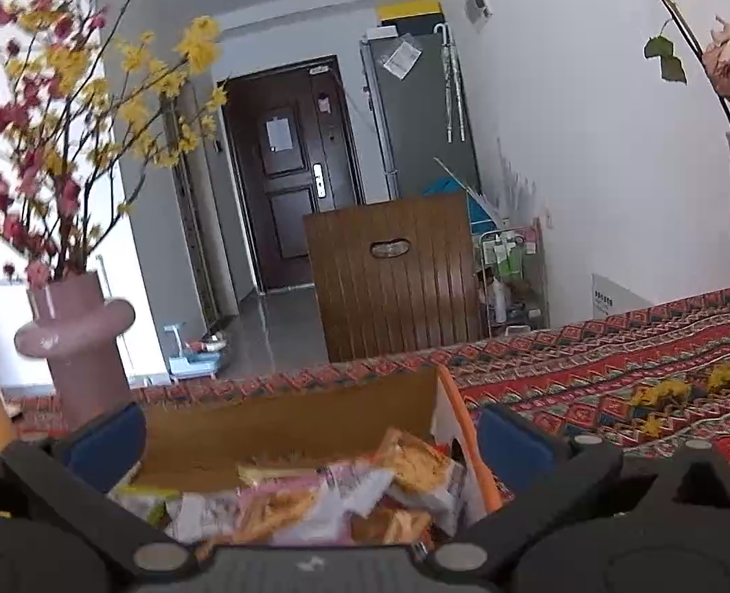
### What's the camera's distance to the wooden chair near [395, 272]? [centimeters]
approx. 119.5 centimeters

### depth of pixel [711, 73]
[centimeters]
approx. 37.3 centimeters

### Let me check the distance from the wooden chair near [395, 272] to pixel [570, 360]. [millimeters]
approx. 673 millimeters

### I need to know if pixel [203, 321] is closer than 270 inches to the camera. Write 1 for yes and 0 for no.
1

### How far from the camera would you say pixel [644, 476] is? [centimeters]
approx. 7.7 centimeters

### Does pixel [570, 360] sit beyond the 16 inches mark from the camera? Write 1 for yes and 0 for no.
1

